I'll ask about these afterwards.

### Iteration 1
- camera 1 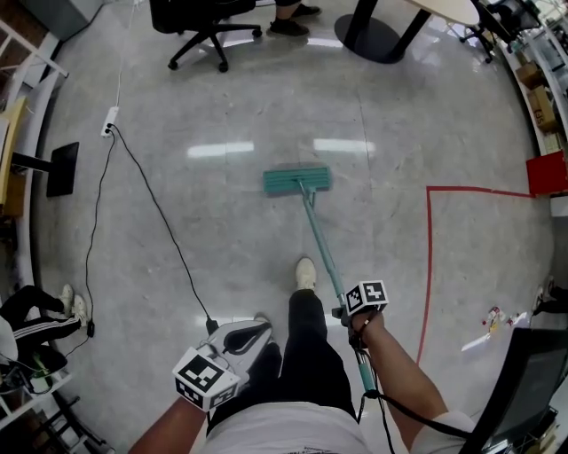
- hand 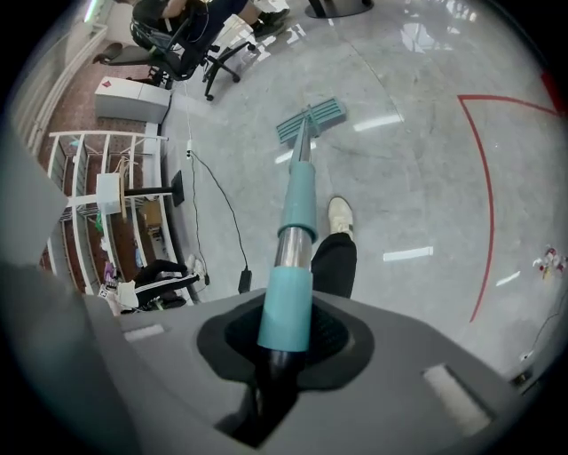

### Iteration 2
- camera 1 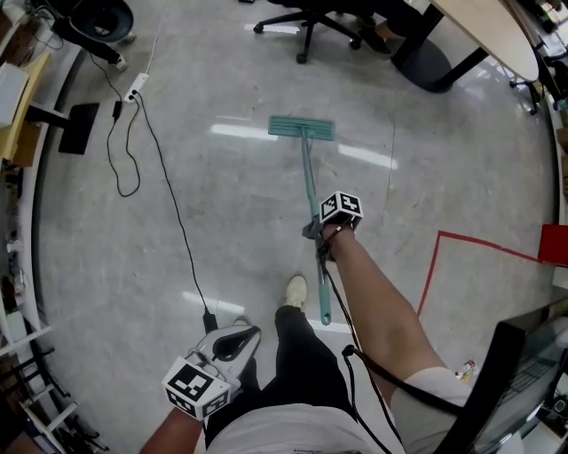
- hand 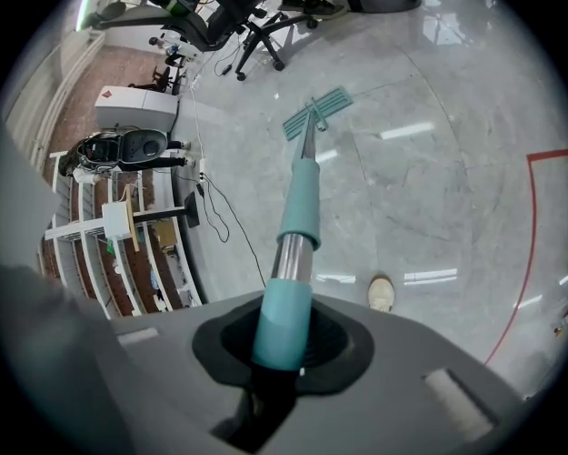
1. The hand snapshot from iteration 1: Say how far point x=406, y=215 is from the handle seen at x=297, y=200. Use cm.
56
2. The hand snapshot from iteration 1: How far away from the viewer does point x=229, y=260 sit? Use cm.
99
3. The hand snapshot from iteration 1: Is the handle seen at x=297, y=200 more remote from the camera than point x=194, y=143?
no
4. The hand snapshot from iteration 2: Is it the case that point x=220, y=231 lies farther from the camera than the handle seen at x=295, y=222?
yes
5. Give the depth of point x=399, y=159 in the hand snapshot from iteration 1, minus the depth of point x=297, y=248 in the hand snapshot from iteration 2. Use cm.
31
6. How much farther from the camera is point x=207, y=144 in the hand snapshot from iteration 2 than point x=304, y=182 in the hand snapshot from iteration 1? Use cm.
90
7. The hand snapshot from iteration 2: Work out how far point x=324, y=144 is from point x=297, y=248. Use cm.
54
